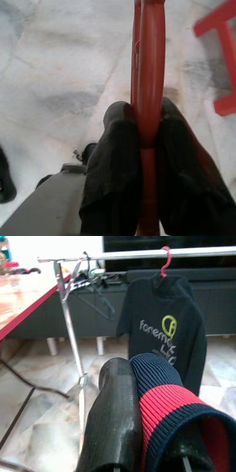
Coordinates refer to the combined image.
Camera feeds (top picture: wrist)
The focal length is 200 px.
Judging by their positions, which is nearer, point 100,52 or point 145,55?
point 145,55

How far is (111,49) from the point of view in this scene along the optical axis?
2.123 feet

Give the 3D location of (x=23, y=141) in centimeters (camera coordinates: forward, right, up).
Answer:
(61.8, -29.5, -7.5)

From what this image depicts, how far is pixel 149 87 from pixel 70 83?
0.60 metres

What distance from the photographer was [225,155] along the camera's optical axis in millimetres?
672

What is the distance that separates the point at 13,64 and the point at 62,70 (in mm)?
155

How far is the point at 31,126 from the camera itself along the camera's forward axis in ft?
2.04

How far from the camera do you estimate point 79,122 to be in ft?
2.07

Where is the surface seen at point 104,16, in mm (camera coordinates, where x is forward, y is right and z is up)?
(649, -43, 336)

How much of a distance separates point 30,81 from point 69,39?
0.615 feet

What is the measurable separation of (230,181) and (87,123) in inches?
19.82

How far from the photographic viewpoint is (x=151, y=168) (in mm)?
69

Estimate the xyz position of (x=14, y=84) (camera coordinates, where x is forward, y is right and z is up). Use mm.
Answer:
(624, -329, 107)

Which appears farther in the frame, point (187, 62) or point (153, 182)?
point (187, 62)

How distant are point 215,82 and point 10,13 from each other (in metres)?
0.71

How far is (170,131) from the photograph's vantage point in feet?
0.22

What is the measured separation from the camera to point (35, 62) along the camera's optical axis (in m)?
0.63

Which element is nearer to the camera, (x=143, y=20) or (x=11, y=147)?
(x=143, y=20)

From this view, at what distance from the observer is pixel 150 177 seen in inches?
2.69

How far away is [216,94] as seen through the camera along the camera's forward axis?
667 mm

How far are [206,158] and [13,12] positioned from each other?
0.77 meters
